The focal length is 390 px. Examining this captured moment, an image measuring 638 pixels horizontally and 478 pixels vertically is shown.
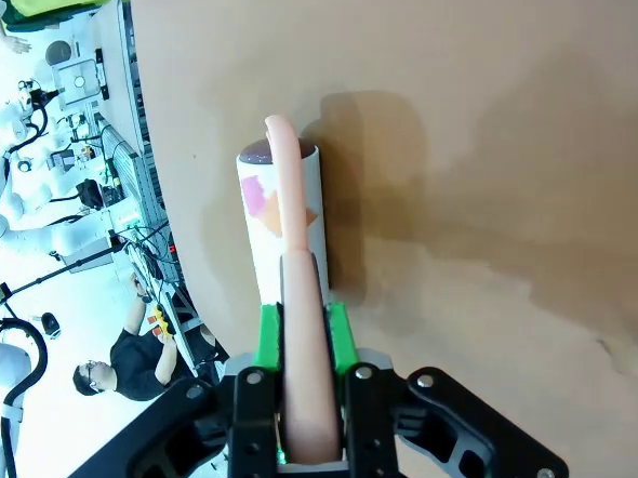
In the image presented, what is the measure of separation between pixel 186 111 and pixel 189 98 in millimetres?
24

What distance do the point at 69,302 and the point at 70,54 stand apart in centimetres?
229.3

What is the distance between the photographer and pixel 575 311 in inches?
4.50

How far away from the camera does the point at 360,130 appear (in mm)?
178

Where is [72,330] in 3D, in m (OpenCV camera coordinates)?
(-2.132, 0.795, 2.886)

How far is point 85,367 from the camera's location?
2.181 metres

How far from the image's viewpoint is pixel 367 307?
0.221 m

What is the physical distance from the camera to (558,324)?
0.400ft

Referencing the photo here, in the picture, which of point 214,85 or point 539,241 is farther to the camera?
point 214,85

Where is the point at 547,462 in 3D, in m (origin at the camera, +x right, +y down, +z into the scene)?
(0.055, 0.053, 0.072)

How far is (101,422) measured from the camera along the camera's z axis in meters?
2.654

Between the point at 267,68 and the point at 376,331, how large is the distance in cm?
17.0

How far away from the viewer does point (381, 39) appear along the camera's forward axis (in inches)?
5.81

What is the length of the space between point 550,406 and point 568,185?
9.0 centimetres

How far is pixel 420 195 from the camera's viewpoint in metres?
0.162

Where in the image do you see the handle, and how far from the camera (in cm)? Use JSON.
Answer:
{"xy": [305, 330], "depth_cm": 13.5}

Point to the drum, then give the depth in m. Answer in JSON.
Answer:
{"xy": [275, 226], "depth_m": 0.186}

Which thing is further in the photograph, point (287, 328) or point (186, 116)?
point (186, 116)

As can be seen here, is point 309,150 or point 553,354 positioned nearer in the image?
point 553,354
